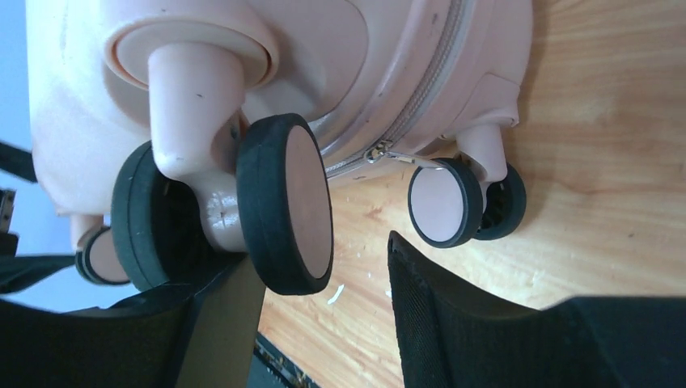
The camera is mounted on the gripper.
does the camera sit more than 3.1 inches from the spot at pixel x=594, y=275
yes
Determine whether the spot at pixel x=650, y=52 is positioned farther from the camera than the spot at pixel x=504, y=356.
yes
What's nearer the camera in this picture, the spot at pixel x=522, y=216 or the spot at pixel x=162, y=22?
the spot at pixel x=162, y=22
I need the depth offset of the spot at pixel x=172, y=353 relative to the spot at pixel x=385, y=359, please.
approximately -9.6 inches
